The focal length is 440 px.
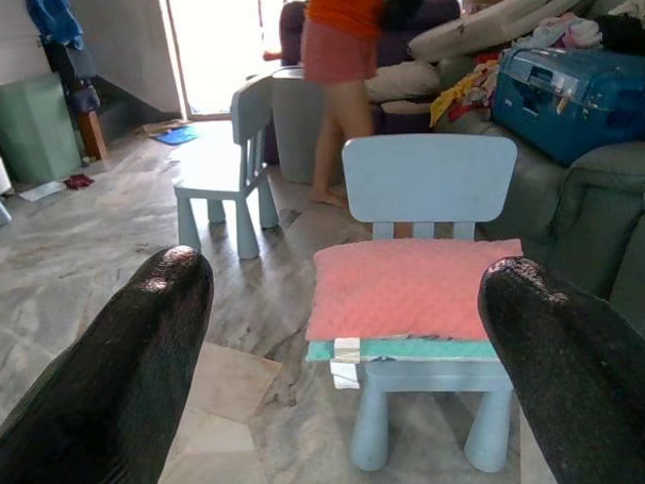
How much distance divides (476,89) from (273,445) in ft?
5.247

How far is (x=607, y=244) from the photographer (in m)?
1.036

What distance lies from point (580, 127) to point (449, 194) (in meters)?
0.504

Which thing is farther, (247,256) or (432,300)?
(247,256)

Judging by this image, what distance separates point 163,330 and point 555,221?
1329 mm

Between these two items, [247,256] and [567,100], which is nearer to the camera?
[567,100]

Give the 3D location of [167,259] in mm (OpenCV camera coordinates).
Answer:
(-34, 4, 94)

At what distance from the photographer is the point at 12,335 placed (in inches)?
53.73

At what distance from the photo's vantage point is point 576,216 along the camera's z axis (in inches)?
45.27

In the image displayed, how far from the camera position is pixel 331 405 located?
3.626 ft

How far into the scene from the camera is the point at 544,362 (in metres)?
0.076

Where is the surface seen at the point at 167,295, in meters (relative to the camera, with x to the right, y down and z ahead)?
(-0.028, 0.010, 0.079)

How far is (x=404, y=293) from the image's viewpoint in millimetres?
804

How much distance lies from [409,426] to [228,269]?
0.885m

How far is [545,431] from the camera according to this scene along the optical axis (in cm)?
7.7

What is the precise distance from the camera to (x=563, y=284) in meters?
0.082

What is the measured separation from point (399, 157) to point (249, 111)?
0.715 metres

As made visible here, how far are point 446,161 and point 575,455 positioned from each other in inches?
36.17

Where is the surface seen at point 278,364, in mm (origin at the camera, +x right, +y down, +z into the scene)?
(-125, 348, 1230)

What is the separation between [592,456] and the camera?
0.214 feet

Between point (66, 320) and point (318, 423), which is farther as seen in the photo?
point (66, 320)

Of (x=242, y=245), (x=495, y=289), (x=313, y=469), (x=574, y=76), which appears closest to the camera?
(x=495, y=289)

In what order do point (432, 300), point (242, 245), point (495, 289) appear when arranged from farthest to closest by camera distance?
point (242, 245) → point (432, 300) → point (495, 289)
